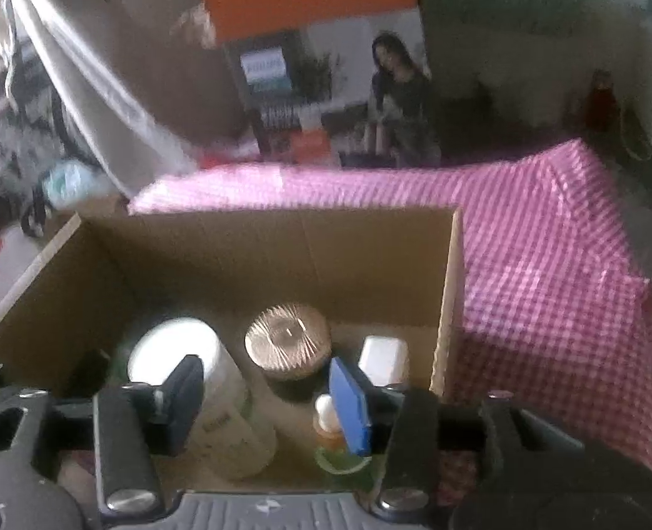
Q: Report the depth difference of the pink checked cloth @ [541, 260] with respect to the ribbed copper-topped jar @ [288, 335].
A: 4.7 cm.
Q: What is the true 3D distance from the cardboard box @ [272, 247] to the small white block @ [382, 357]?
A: 10.5 cm.
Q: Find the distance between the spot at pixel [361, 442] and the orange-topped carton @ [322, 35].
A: 91.0 cm.
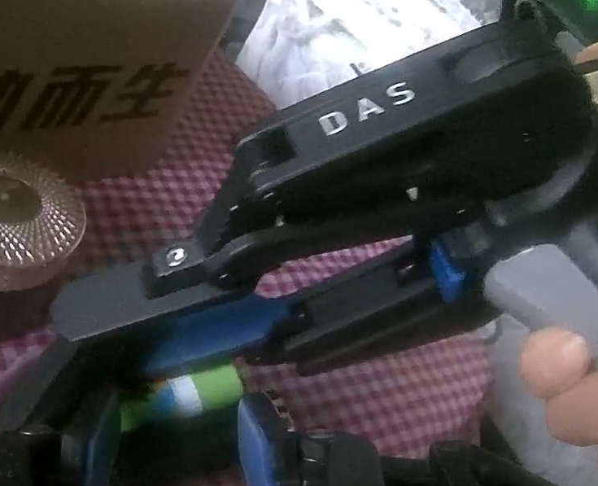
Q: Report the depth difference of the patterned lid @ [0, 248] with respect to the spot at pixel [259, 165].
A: 4.1 cm.
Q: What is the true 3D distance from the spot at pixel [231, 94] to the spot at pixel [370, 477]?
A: 33.7 cm.
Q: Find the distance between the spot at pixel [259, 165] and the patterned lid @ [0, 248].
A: 9.2 cm.
